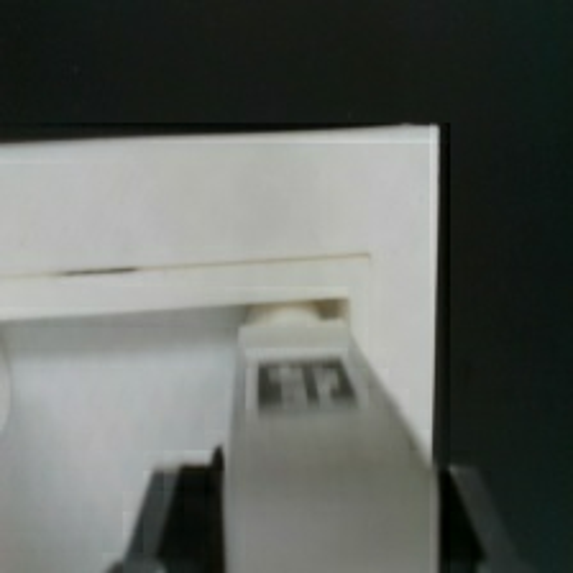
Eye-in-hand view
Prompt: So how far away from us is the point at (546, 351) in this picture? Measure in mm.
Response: 164 mm.

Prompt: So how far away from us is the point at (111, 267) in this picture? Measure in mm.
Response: 120 mm.

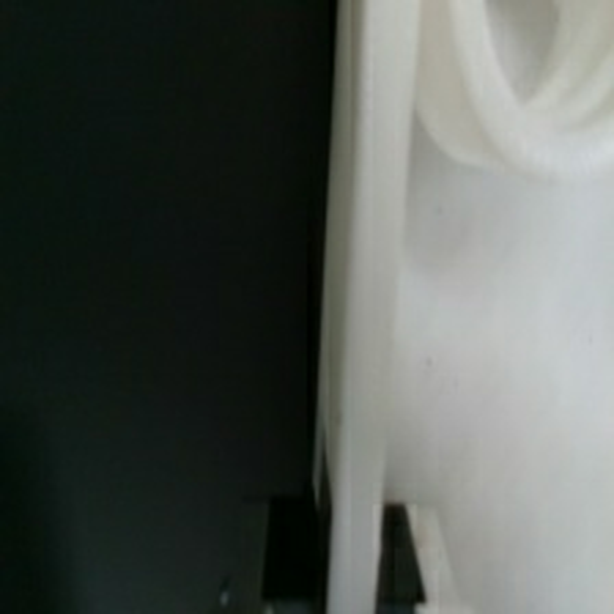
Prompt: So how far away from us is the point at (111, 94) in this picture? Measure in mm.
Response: 90 mm.

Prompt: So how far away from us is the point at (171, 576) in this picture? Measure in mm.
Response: 110 mm.

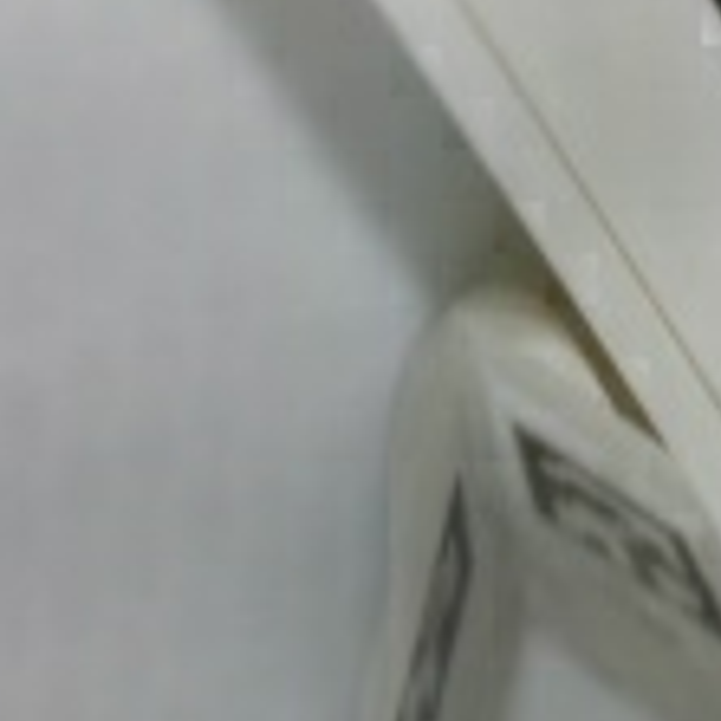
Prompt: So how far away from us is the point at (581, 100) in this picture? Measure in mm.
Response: 124 mm.

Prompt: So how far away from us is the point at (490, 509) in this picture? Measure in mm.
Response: 87 mm.

